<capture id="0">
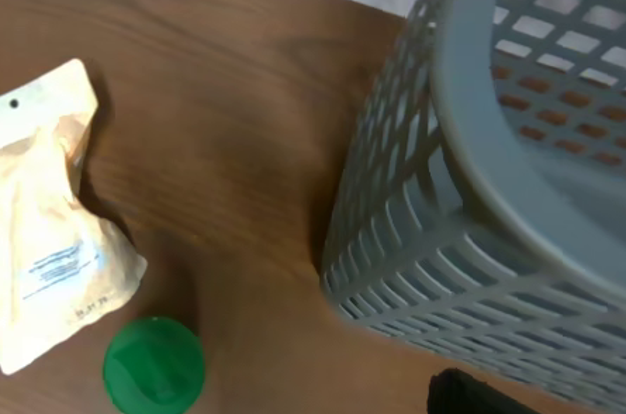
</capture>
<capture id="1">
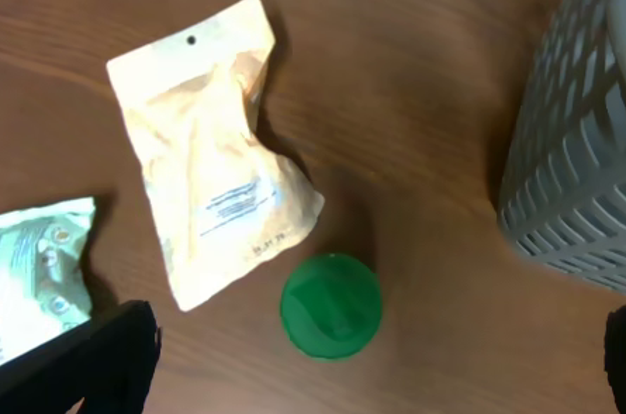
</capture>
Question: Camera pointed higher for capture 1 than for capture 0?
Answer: no

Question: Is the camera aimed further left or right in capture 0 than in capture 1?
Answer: right

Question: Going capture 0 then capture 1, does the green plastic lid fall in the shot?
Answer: no

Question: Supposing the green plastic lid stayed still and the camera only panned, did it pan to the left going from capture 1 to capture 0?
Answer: no

